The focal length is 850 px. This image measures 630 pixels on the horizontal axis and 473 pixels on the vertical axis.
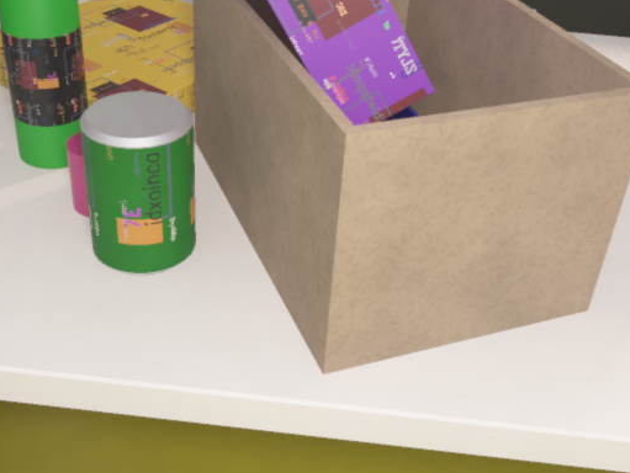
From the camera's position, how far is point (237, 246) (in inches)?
24.91

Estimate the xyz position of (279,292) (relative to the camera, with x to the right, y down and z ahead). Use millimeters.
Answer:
(-25, 39, 590)

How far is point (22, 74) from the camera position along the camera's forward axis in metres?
0.65

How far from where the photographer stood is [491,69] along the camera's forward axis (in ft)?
2.11

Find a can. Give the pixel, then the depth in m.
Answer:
(139, 181), 0.549 m

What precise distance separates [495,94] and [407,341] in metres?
0.22

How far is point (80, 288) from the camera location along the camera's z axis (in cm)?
58.3

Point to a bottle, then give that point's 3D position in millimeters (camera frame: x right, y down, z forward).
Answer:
(38, 25), at (-205, -157, 630)

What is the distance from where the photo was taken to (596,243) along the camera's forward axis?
559mm

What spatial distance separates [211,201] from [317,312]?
0.19 meters

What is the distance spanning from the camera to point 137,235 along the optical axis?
574mm

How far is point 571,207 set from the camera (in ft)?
1.74

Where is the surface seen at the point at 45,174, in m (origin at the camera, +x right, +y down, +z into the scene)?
(-0.221, -0.051, 0.696)

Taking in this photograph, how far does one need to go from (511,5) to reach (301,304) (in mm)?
262

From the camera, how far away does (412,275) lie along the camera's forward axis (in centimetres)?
51.1

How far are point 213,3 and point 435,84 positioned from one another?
0.688 feet
